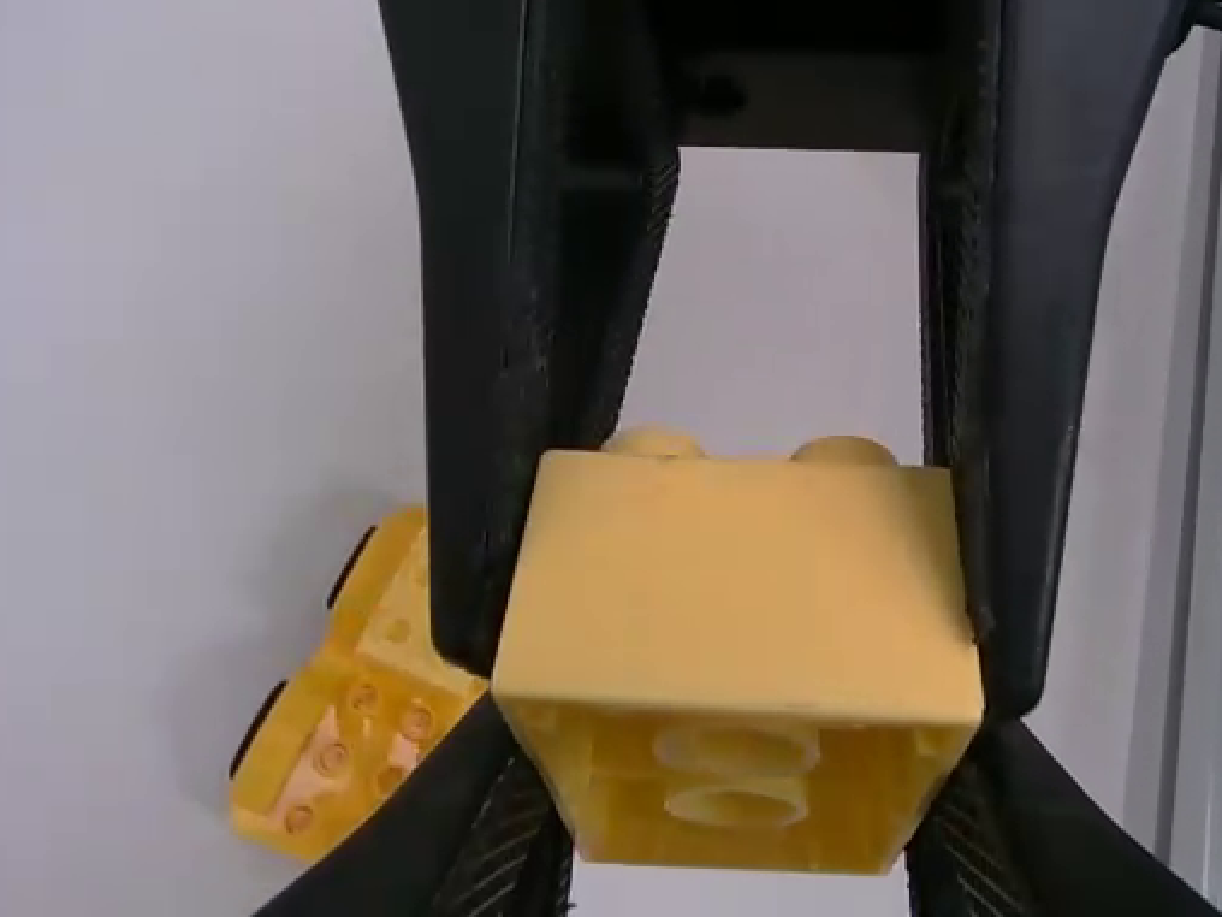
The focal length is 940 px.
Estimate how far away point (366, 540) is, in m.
0.277
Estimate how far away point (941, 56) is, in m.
0.108
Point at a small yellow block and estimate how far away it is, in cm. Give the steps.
Location: (739, 687)
Edge pixels: (502, 646), (978, 659)
Span in the image = sqrt((978 - 502)**2 + (659 - 646)**2) = 476 px
Actual span ~ 3.1 cm
Depth = focal length * actual span / span in the image = 940 * 3.1 / 476 = 6.1 cm
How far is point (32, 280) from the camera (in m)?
0.291
